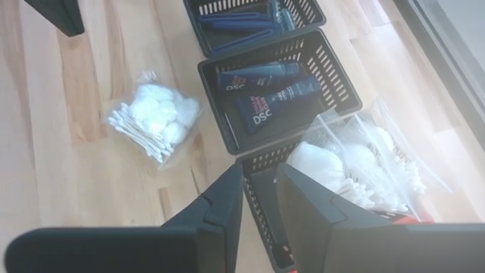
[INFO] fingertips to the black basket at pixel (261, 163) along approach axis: 6 in
